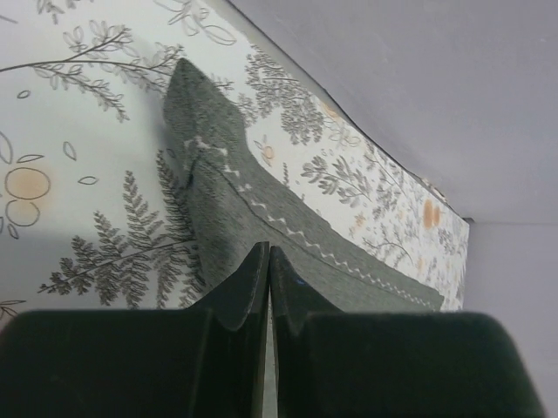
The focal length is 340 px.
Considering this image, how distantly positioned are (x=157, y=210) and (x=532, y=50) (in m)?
0.232

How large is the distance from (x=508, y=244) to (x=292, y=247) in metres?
0.605

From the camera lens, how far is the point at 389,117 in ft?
1.010

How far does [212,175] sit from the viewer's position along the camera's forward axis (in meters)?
0.144

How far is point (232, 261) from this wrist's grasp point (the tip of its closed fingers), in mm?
24

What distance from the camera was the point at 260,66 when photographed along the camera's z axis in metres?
0.199

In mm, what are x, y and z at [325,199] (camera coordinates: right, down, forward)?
(40, -9, 256)

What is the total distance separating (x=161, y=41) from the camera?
0.495 ft

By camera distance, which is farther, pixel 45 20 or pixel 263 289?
pixel 45 20

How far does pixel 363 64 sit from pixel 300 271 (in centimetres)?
15.2

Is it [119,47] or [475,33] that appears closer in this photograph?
[119,47]

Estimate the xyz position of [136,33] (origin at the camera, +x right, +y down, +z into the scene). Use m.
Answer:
(-0.057, -0.075, 0.142)

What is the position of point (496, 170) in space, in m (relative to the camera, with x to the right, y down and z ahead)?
(0.262, -0.049, 0.395)

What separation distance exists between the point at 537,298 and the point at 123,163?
71.4cm

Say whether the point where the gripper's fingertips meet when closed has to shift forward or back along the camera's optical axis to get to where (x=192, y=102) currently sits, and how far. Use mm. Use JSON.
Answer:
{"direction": "back", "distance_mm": 19}

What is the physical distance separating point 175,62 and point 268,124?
0.221ft

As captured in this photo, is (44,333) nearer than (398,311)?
Yes

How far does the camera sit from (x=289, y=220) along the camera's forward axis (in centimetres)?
20.8

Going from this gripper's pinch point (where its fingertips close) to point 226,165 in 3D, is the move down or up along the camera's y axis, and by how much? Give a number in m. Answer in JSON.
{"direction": "up", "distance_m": 0.038}

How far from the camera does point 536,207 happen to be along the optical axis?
51.9 cm

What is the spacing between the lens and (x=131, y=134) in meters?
0.141

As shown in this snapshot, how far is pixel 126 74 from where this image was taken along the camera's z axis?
139 mm

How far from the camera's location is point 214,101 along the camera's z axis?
13.4 centimetres

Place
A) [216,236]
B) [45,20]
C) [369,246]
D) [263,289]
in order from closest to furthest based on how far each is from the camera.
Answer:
[263,289] → [45,20] → [216,236] → [369,246]

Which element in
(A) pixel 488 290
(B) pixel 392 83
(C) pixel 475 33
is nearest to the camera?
(C) pixel 475 33

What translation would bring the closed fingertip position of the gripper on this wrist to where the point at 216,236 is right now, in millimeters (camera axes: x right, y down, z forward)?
(-24, -7, 5)
